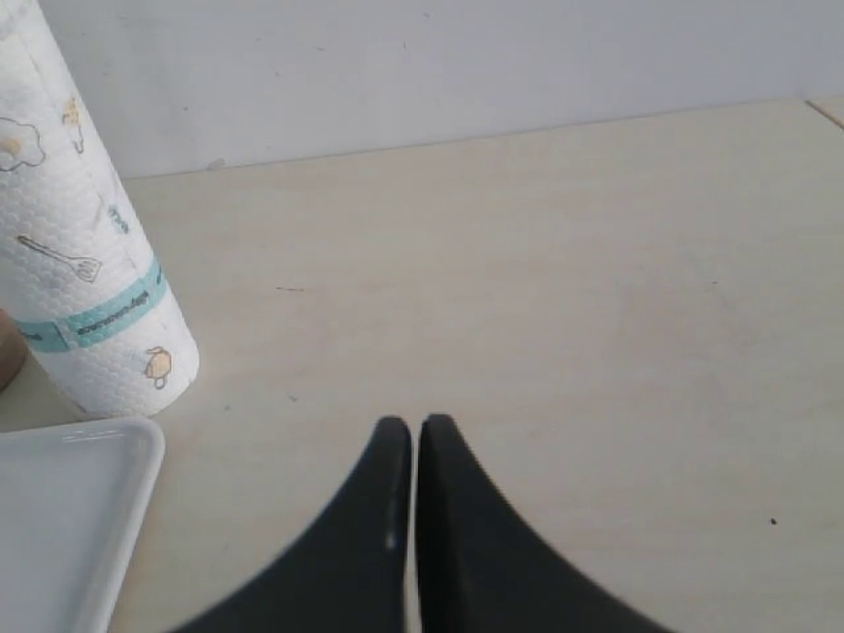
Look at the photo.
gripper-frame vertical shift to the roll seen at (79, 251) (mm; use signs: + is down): 26
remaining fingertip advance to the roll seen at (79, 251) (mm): 217
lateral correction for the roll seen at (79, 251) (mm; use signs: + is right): -169
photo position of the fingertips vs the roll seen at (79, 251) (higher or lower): lower
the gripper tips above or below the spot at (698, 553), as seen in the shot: above
